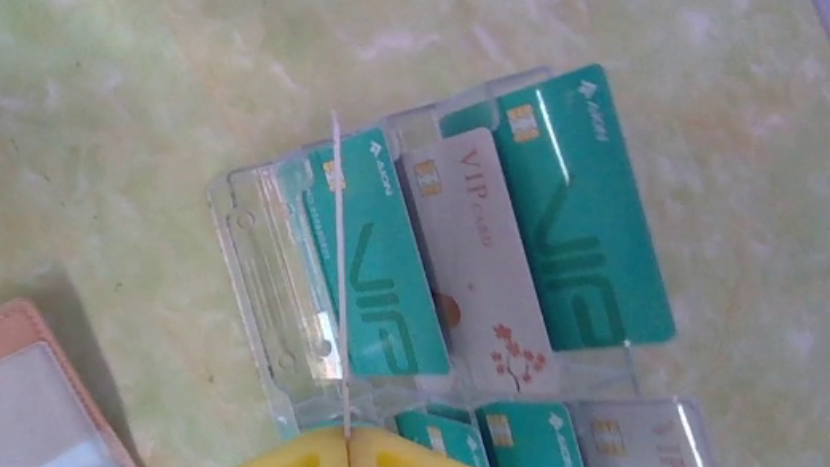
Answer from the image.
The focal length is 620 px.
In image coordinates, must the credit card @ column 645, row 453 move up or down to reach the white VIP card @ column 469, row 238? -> up
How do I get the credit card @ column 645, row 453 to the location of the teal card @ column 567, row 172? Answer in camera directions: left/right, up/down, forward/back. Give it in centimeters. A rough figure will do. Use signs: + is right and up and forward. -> (-3, 9, 0)
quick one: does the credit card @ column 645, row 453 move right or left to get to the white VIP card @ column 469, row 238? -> left
